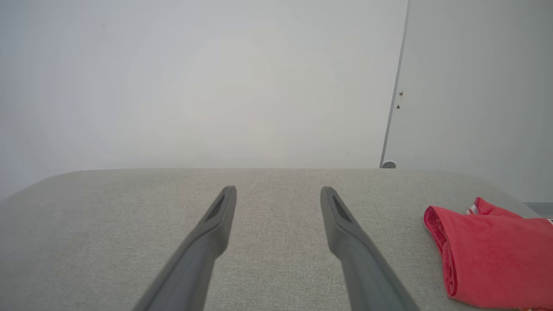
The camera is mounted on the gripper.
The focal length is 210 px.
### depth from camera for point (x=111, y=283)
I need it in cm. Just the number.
24.1

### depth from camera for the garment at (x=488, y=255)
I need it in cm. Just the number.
21.8

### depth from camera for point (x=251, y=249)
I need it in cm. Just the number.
26.9

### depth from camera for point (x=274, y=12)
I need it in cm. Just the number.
49.8

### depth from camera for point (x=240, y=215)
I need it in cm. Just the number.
32.8

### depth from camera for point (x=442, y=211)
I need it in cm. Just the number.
27.0

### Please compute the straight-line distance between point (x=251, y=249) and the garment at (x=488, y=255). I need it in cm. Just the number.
26.4

